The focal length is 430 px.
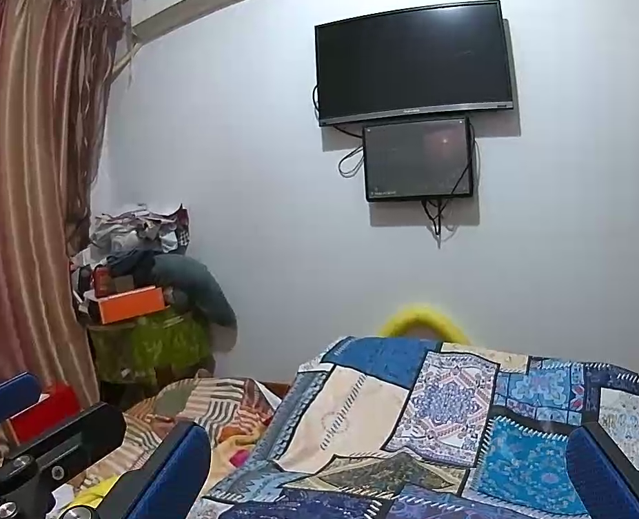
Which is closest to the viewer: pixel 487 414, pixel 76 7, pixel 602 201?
pixel 487 414

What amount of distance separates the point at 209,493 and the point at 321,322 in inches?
49.47

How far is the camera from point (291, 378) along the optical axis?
1.907m

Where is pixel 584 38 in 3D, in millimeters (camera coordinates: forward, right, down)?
(1203, 928, -866)

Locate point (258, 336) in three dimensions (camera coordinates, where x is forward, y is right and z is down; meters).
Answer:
(1.939, -0.288, 0.347)

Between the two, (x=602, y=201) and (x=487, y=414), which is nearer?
(x=487, y=414)

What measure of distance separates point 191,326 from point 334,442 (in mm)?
1314

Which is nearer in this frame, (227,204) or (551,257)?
(551,257)

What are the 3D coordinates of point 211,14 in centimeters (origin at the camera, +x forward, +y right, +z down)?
(184.6, -57.8, -123.6)

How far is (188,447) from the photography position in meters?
0.095

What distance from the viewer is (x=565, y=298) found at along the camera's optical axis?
4.493ft

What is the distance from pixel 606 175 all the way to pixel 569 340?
25.16 inches

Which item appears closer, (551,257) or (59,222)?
(551,257)

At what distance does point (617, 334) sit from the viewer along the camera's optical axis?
129.4 cm

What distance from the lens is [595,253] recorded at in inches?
51.21

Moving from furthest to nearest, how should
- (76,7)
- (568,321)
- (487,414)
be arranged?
1. (76,7)
2. (568,321)
3. (487,414)

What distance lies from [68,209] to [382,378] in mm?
1922

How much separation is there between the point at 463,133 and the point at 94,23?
2097 millimetres

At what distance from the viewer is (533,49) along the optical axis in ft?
4.251

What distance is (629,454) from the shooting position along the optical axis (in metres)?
0.575

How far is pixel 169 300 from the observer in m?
1.742

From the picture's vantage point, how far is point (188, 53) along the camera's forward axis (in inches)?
75.85

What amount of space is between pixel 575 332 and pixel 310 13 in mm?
1702
